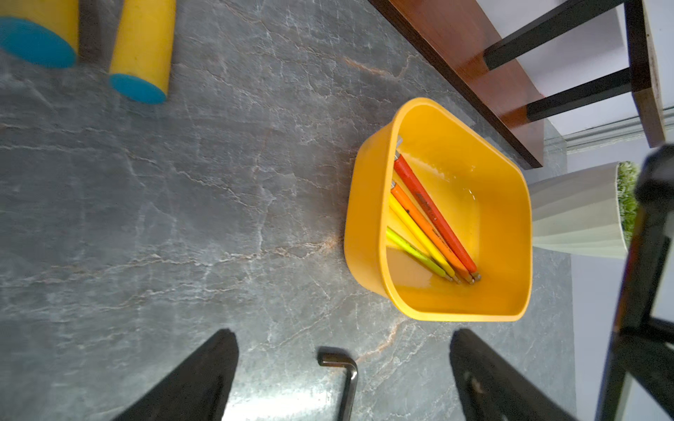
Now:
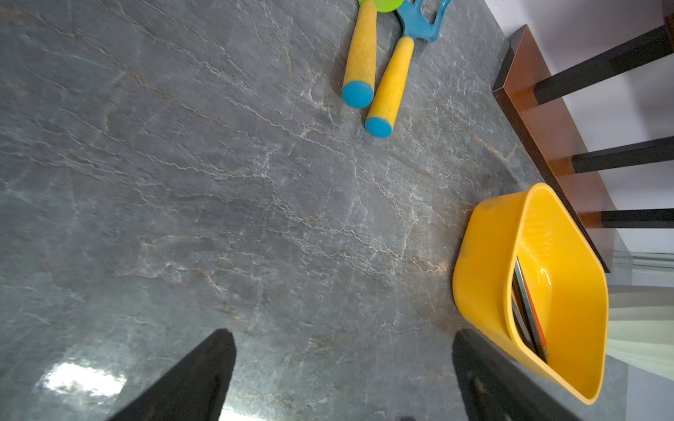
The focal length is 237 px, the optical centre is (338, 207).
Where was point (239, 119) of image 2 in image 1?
out of view
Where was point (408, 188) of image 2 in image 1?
[244, 161]
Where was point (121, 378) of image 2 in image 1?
out of view
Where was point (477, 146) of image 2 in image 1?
[350, 72]
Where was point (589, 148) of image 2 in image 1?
[502, 35]
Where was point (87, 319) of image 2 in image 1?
out of view
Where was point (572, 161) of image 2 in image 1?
[484, 56]
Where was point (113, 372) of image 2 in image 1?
out of view
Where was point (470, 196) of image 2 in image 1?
[353, 141]
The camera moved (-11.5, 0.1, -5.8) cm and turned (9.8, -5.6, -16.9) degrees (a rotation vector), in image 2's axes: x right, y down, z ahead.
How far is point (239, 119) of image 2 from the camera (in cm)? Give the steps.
Match in image 1: out of view, so can't triangulate
Estimated depth ≈ 16.7 cm
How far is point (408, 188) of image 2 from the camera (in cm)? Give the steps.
Match in image 1: (244, 161)
Lens distortion: small
Without the rotation = (244, 161) rotated by (-9.8, 5.6, 16.9) degrees = (282, 182)
Parallax in x = 282 - 408 = -126 px
Pixels from centre = 282 - 338 = -56 px
Depth = (focal length · move right - pixels from centre · move ahead) / parallax = (237 · (-11.5) - (-56) · (-5.8)) / (-126) = (-2725.5 - 324.8) / (-126) = -3050.3 / (-126) = 24.2 cm
